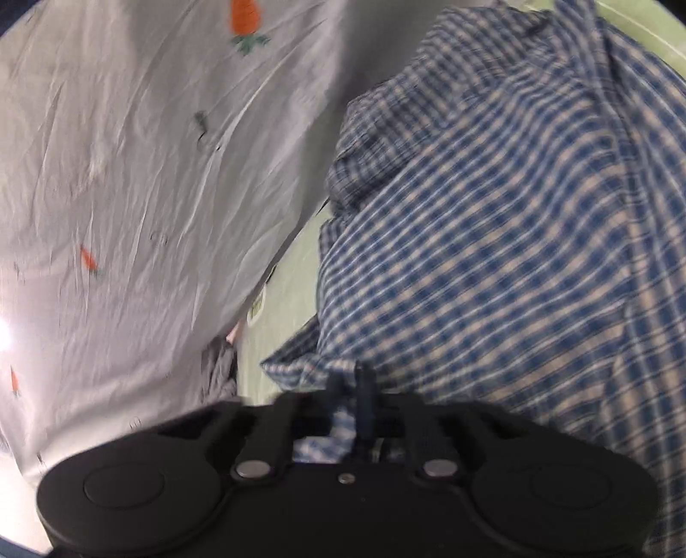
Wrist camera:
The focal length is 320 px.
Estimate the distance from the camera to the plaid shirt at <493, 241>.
About 13.3 cm.
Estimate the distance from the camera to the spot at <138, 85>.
About 19.4 cm.
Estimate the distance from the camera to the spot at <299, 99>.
About 23.7 cm.
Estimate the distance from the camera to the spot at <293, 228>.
About 39.1 cm.
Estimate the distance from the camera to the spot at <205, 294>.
About 49.4 cm.
